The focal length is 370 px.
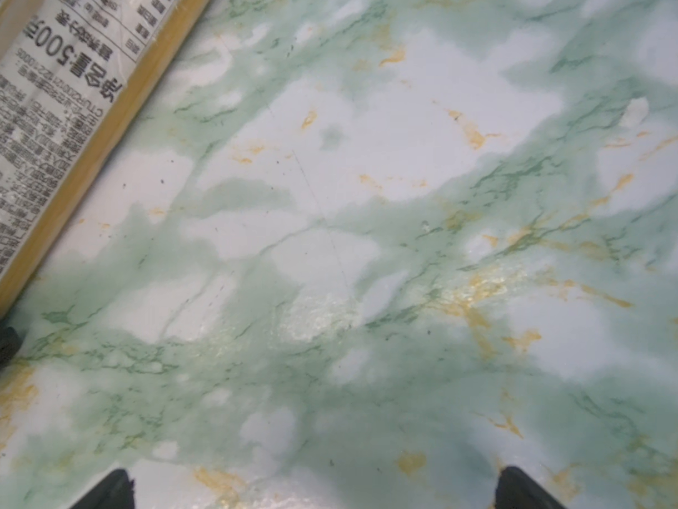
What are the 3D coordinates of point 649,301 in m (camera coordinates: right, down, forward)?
(0.098, 0.015, 0.128)

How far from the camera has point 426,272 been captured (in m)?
0.136

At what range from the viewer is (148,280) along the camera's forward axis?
14.8 centimetres

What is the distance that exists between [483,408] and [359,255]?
0.064m

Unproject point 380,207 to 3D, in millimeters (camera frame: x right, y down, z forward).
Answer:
(15, -16, 141)

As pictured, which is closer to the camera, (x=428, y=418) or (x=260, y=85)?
(x=428, y=418)

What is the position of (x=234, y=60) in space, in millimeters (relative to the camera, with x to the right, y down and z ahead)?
(-44, -75, 157)

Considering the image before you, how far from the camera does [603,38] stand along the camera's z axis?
141 millimetres

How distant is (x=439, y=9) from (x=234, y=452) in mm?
174

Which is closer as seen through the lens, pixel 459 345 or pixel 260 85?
pixel 459 345

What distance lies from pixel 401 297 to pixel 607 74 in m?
0.099

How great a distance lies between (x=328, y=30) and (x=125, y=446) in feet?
0.575

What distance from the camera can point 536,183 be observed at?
0.448 ft

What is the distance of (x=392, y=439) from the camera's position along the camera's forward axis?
0.130m

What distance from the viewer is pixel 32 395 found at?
14.7 cm

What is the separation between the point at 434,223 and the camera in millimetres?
138

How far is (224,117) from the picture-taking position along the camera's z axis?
0.154 m

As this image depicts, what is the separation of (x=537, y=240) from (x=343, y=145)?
0.075m

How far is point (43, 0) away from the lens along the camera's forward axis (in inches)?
5.15

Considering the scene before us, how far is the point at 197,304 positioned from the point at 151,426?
4.9cm
